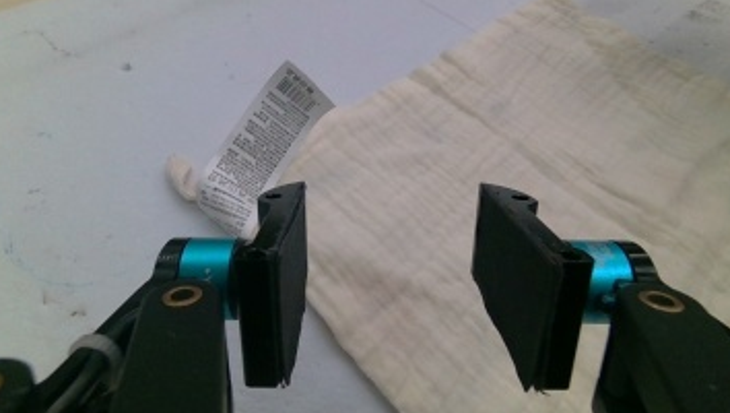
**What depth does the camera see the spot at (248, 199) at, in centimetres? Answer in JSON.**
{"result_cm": 19.9}

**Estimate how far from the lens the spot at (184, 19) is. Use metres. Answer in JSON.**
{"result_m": 0.275}

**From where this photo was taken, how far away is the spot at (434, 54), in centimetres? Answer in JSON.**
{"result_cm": 28.2}

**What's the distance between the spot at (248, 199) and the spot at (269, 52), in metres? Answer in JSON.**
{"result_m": 0.111}

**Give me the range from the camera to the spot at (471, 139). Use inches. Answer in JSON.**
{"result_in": 9.5}

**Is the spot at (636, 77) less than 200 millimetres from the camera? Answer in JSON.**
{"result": false}

